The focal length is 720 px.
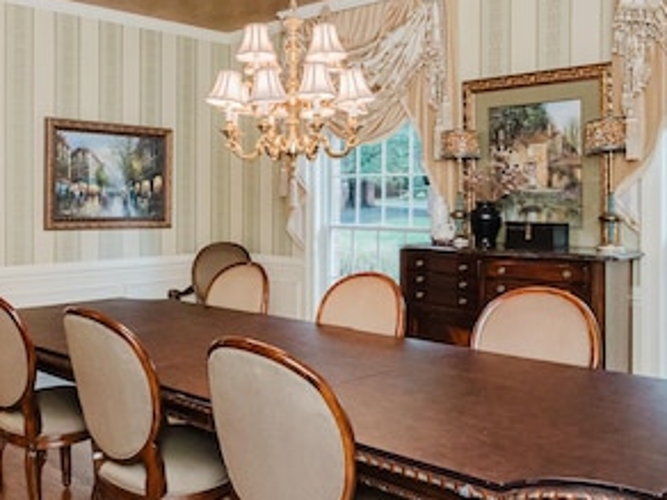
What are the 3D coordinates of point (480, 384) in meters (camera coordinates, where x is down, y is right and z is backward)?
(0.41, 0.45, -2.36)

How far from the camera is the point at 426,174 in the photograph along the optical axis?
4655mm

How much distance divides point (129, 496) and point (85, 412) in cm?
33

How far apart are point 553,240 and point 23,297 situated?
3337 millimetres

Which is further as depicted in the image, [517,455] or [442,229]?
[442,229]

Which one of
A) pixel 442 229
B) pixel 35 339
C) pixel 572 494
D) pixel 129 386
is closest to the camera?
pixel 572 494

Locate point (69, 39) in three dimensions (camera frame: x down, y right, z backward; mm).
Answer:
(-1486, -1868, -4787)

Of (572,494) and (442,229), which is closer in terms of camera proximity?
(572,494)

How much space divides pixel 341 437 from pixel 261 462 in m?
0.30

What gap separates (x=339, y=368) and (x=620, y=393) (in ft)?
2.82

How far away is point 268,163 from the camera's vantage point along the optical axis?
5.64m

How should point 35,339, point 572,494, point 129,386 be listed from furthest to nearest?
point 35,339, point 129,386, point 572,494

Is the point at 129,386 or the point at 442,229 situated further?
the point at 442,229

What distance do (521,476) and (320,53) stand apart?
1.57 m

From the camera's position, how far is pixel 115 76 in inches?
200

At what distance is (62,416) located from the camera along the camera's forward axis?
294 centimetres

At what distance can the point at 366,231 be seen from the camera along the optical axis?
203 inches

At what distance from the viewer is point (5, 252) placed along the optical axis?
4571mm

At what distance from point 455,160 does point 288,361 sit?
2.96 meters

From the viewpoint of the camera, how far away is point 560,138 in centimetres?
410

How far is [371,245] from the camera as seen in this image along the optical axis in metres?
5.13

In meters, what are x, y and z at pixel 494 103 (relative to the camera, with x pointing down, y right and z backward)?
(-0.88, 0.94, -4.36)

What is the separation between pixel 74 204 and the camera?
491 cm
